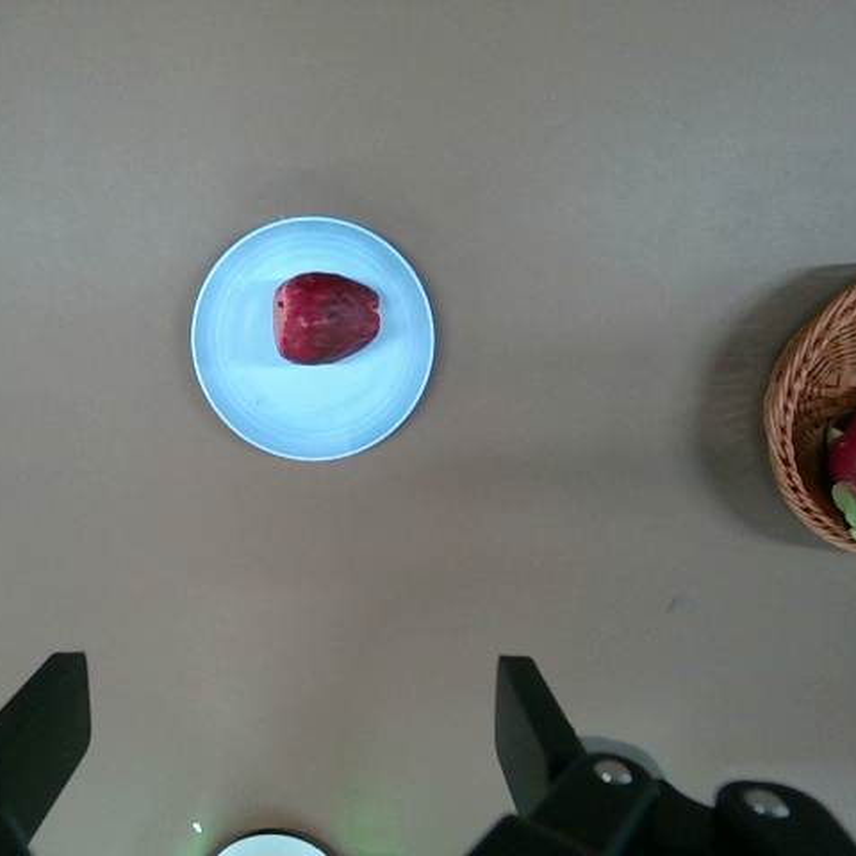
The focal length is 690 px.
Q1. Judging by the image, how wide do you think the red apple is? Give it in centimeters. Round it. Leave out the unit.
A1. 8

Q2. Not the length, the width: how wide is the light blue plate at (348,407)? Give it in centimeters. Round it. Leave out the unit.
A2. 20

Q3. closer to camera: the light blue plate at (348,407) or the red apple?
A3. red apple

